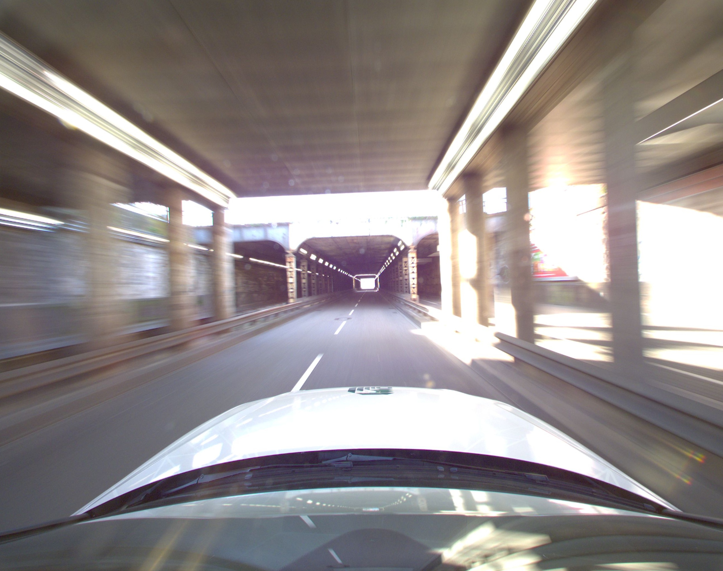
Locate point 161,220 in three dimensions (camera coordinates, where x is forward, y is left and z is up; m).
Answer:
(6.81, 5.16, 1.57)

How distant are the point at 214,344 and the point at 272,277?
80.7 ft

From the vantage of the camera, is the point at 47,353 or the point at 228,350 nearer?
the point at 47,353

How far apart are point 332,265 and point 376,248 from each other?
10.6 m

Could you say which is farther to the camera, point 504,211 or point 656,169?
point 504,211

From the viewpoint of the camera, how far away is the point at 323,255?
2664cm

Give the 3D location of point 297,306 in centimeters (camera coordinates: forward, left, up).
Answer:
(1628, 418, -136)

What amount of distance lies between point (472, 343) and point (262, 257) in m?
23.3

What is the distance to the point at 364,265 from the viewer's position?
42108 mm

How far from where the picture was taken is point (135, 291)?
12807 millimetres

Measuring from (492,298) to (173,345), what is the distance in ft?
23.3

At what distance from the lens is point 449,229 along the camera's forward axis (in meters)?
8.75

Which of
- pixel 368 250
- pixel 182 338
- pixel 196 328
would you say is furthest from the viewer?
pixel 368 250

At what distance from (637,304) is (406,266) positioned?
59.2 feet

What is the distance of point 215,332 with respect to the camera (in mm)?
7647

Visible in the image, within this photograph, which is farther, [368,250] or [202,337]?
[368,250]

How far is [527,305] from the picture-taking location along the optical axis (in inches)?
185

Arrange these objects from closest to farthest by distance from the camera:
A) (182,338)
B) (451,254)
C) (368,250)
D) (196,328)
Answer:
(182,338) < (196,328) < (451,254) < (368,250)

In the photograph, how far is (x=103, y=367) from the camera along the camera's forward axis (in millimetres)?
4400

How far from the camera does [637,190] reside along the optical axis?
2.70m

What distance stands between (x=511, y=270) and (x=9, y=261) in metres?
14.0

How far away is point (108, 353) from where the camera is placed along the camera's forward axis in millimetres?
4503

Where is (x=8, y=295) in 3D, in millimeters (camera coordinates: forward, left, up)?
(8299, 10982, -346)
